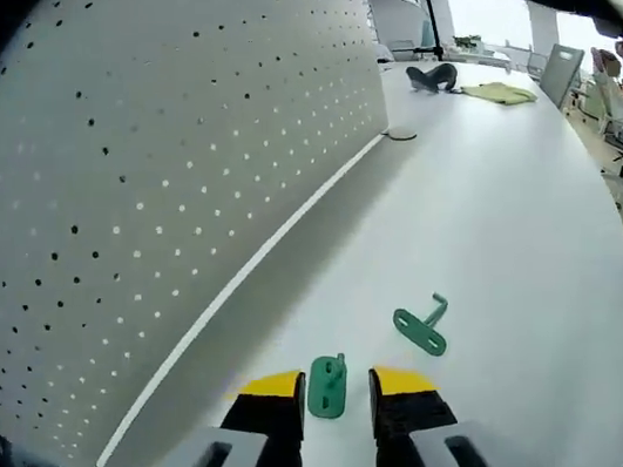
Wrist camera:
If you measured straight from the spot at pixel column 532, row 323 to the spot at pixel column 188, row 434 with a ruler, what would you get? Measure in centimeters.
28.8 cm
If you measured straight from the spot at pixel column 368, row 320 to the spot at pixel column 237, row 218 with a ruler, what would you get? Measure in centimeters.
14.8 cm
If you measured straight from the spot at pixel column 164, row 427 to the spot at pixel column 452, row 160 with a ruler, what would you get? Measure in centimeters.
45.9 cm
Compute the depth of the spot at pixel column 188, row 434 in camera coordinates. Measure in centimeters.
13.5 cm
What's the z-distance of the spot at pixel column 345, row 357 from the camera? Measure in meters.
0.158 m
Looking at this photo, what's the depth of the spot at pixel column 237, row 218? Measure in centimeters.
22.7 cm
